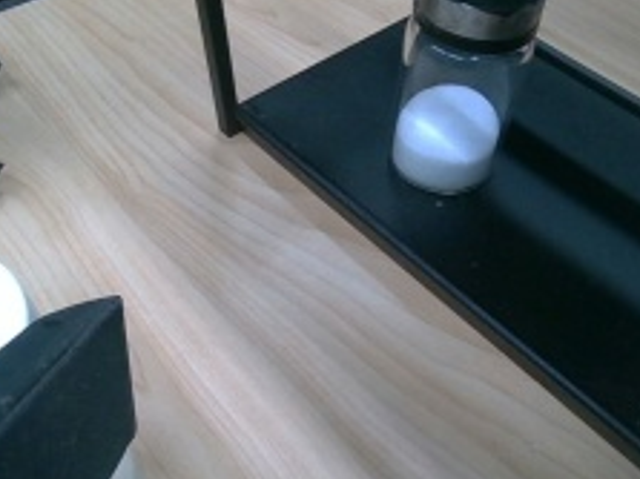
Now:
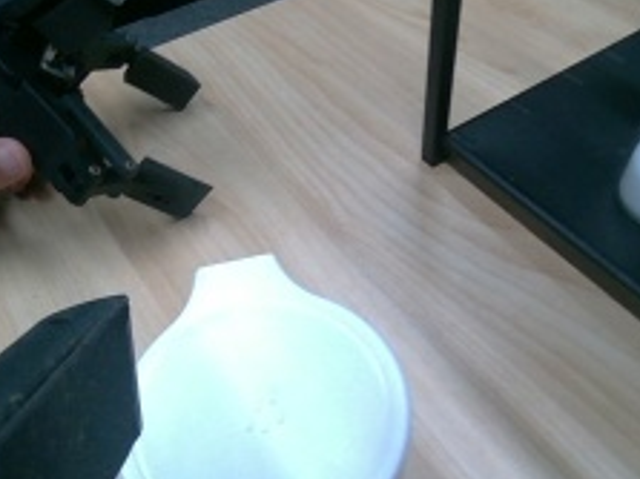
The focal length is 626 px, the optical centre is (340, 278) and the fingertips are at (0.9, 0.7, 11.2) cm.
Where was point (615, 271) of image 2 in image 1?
[377, 224]
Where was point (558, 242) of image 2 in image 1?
[332, 201]
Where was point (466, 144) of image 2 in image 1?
[254, 115]
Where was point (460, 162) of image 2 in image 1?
[251, 131]
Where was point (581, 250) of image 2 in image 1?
[349, 208]
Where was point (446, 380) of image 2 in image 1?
[220, 333]
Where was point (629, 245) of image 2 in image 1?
[394, 201]
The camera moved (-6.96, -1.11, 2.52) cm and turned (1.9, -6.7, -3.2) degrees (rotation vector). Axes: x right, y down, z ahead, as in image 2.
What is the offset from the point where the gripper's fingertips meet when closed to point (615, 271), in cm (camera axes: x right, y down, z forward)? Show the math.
Same point in image 1: (377, 224)
Lens distortion: small
With the camera's turn undone = (377, 224) rotated by (-1.9, 6.7, 3.2) degrees = (454, 248)
Shift in x = 454 - 615 = -161 px
Pixels from centre = 454 - 340 = 114 px
Depth = (focal length * move right - pixels from centre * move ahead) / shift = (626 * (-6.96) - 114 * 2.52) / (-161) = (-4356.96 - 287.28) / (-161) = -4644.24 / (-161) = 28.8 cm
Right of the camera = (x - centre x) * depth / focal length = (615 - 340) * 28.8 / 626 = 12.7 cm
Down from the camera = (y - centre y) * depth / focal length = (271 - 278) * 28.8 / 626 = -0.3 cm
From the fingertips = (right, down, depth) - fingertips = (12.7, -0.3, 28.8) - (0.9, 0.7, 11.2) = (11.8, -1.0, 17.6) cm
Would closing now pinch that exact spot? no
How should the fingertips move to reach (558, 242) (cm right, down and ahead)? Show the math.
Same point in image 1: (332, 201)
Lens distortion: small
With the camera's turn undone = (332, 201) rotated by (-1.9, 6.7, 3.2) degrees = (409, 223)
Shift in x = 409 - 558 = -149 px
Pixels from centre = 409 - 340 = 69 px
Depth = (focal length * move right - pixels from centre * move ahead) / shift = (626 * (-6.96) - 69 * 2.52) / (-149) = (-4356.96 - 173.88) / (-149) = -4530.84 / (-149) = 30.4 cm
Right of the camera = (x - centre x) * depth / focal length = (558 - 340) * 30.4 / 626 = 10.6 cm
Down from the camera = (y - centre y) * depth / focal length = (242 - 278) * 30.4 / 626 = -1.7 cm
From the fingertips = (right, down, depth) - fingertips = (10.6, -1.7, 30.4) - (0.9, 0.7, 11.2) = (9.7, -2.4, 19.2) cm
Would closing now pinch that exact spot? no
